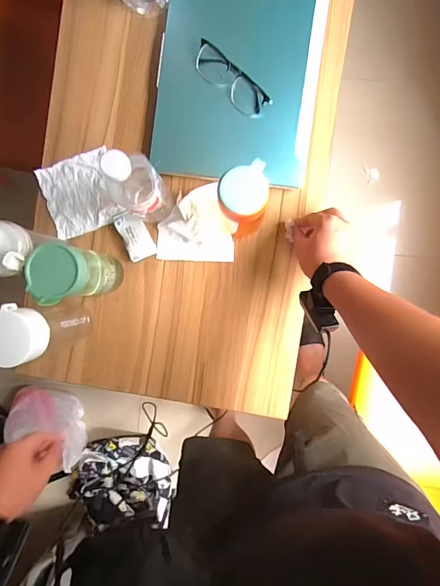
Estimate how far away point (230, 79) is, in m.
0.595
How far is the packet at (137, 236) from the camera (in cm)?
64.6
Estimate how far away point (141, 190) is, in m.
0.512
